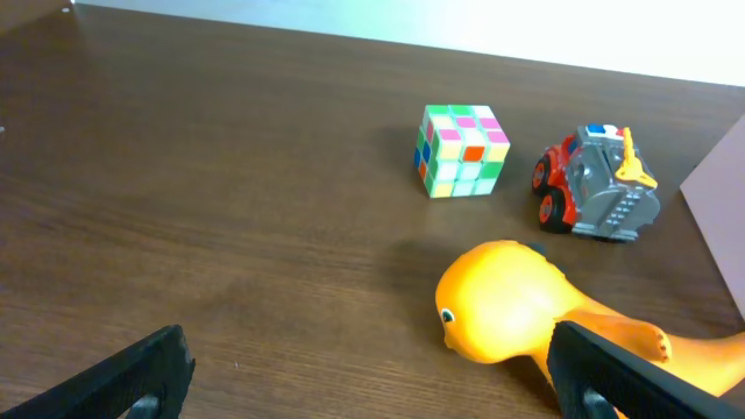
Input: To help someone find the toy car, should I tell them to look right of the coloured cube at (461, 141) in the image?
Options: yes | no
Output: yes
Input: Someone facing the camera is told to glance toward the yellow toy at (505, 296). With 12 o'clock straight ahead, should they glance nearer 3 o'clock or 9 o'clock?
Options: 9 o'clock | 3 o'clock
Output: 9 o'clock
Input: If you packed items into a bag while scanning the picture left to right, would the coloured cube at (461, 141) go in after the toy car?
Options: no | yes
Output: no
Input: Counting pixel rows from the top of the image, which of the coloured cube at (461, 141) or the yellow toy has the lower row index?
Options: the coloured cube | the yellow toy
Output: the coloured cube
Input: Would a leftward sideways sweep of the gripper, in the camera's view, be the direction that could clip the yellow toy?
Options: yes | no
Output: no
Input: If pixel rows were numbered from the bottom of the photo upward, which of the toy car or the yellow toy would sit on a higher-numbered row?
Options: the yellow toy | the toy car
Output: the toy car
